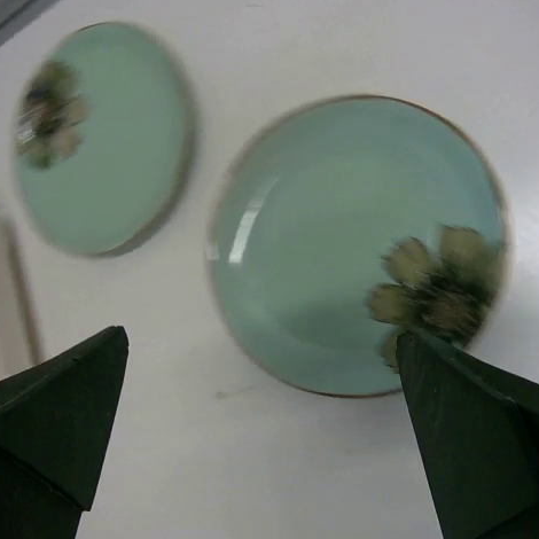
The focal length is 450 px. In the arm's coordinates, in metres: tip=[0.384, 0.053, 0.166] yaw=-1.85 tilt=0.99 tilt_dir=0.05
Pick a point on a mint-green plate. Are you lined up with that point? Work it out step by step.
Mint-green plate: pixel (351, 177)
Going straight down, the gripper lands at: (373, 314)
Gap right in the picture ≈ -0.013 m
Gap up in the picture ≈ 0.094 m
Picture right, in the arm's axes = (cos(yaw), sin(yaw)) = (cos(-1.85), sin(-1.85)) = (-0.276, -0.961)
Picture up, in the arm's axes = (-sin(yaw), cos(yaw)) = (0.961, -0.276)
Move = gap right × picture right + gap up × picture up = -0.013 × (-0.276, -0.961) + 0.094 × (0.961, -0.276) = (0.094, -0.013) m
Target = tip + move = (0.384, 0.053) + (0.094, -0.013) = (0.478, 0.040) m
Length of the move = √(0.094² + (-0.013)²) = 0.095 m
Lined up (within 0.02 m)? 0.095 ≥ 0.02, so no
